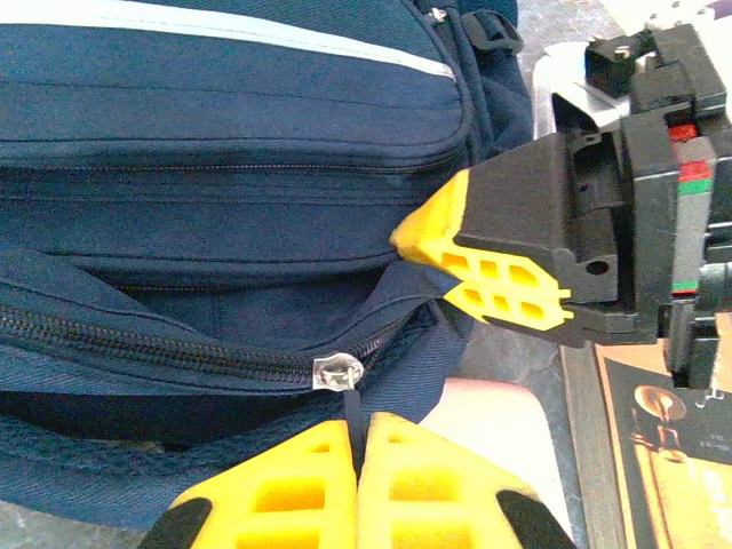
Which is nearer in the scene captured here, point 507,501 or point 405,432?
point 507,501

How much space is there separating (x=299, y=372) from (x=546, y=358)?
0.17 metres

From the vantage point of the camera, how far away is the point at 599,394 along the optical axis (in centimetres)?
22.6

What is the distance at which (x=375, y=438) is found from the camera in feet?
0.26

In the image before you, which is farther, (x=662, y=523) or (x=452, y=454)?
(x=662, y=523)

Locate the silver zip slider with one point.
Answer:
(337, 372)

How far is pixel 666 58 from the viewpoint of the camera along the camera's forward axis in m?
0.12

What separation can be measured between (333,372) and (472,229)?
0.203 ft

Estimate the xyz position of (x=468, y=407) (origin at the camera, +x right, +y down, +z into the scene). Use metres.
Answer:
(0.044, 0.053, 0.181)

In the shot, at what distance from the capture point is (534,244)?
0.13 meters

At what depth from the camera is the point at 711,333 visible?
0.428 feet

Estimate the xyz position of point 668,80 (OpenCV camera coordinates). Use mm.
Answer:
(80, -50, 115)

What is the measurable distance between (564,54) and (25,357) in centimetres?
46.0

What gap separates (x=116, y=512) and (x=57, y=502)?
0.61 inches

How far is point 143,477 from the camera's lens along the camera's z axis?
0.13 meters

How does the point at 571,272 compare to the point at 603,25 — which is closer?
the point at 571,272

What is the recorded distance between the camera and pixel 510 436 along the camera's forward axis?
0.18m

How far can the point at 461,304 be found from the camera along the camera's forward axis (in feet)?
0.55
